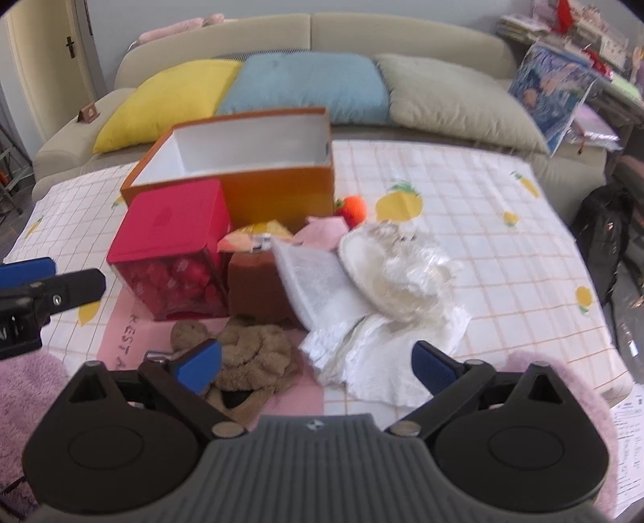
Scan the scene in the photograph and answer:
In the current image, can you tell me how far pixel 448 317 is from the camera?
0.283 metres

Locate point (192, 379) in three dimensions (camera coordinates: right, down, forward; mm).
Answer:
(-46, 39, 99)

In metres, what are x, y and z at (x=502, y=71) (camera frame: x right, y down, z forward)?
(0.846, -0.920, 0.960)

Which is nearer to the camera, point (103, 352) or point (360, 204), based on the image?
point (103, 352)

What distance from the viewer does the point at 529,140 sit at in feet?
1.853

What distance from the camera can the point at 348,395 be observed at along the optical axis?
0.915 ft

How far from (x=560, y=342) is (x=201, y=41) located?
60.93 inches

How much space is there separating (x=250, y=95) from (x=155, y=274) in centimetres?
51.8

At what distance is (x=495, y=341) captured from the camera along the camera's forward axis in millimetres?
309

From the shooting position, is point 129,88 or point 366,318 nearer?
point 366,318

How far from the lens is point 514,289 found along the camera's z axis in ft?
1.162

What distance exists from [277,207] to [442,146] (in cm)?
43.2

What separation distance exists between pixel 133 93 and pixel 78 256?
1.996ft

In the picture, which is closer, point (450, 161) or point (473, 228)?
point (473, 228)

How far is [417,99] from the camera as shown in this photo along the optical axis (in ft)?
1.871

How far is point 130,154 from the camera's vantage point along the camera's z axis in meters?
0.661

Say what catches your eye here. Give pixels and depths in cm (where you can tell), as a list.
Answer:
- brown block [258,282]: 29.3 cm
- orange ball [353,210]: 40.9 cm
- red lid [173,250]: 26.0 cm
- open orange box [250,169]
- brown plush toy [254,358]: 26.2 cm

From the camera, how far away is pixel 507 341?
306mm
